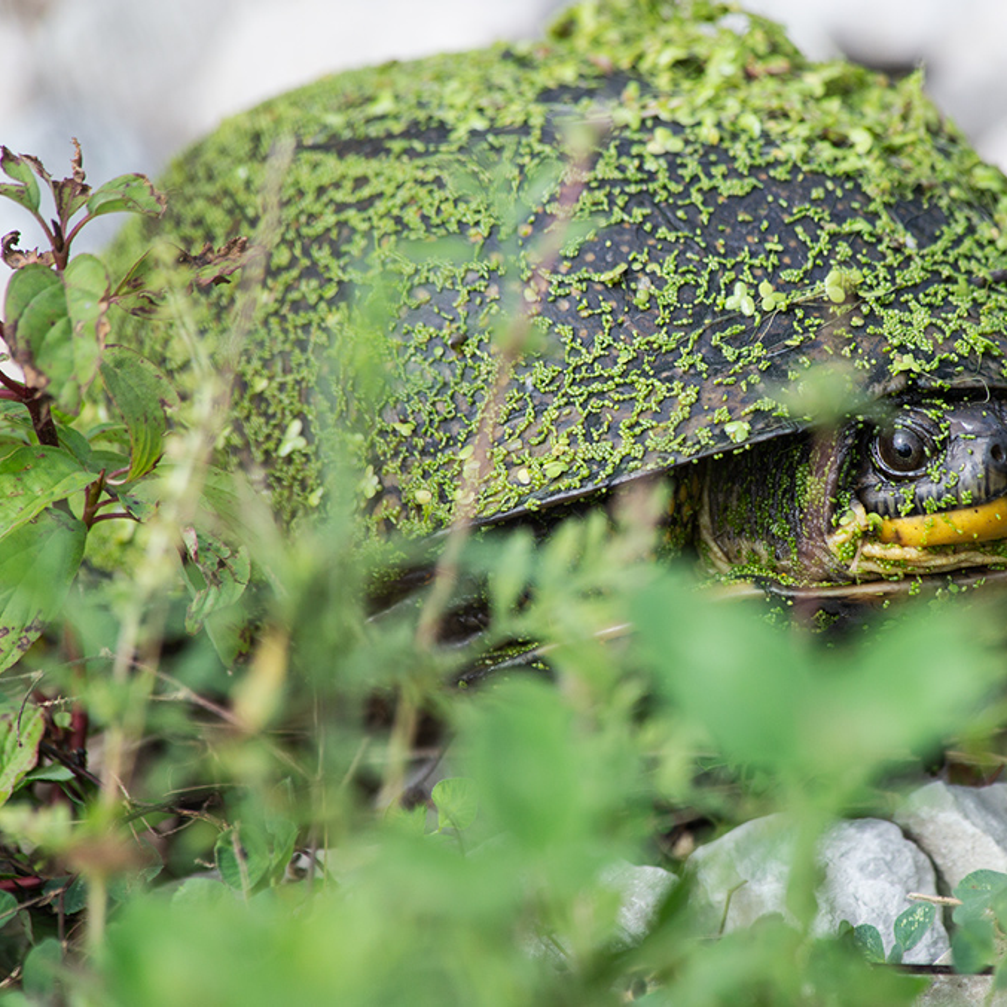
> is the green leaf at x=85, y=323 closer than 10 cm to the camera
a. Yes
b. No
b.
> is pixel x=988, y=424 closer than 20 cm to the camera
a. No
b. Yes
a.
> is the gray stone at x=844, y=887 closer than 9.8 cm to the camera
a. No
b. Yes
a.
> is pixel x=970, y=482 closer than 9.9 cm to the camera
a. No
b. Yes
a.
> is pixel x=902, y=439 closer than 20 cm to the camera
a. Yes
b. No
b.
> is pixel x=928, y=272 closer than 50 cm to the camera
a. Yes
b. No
a.
